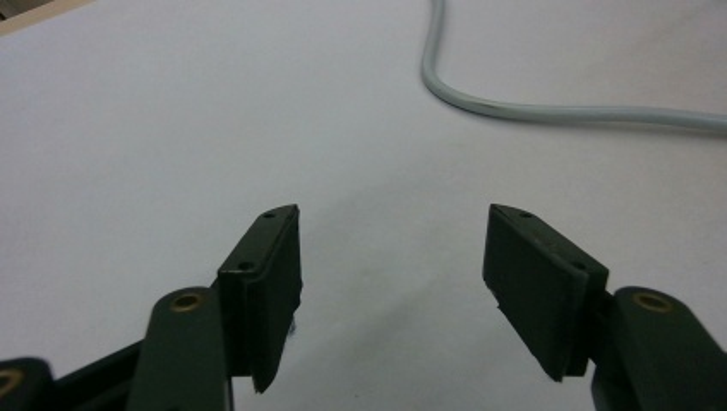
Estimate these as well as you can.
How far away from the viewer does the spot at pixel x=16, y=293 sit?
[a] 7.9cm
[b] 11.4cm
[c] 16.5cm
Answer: c
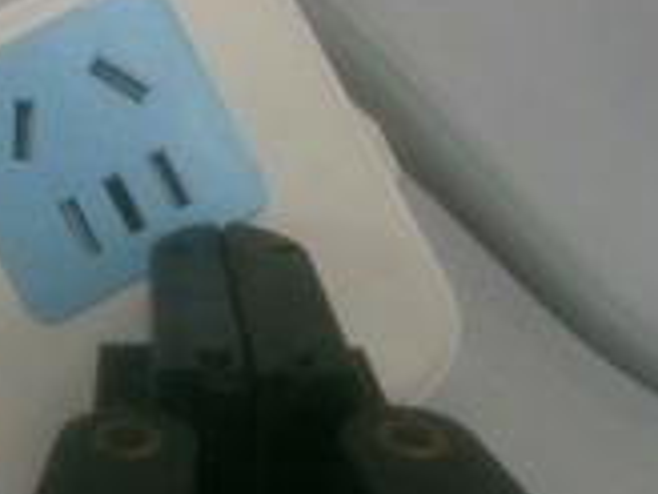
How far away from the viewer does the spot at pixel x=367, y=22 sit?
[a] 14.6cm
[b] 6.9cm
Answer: a
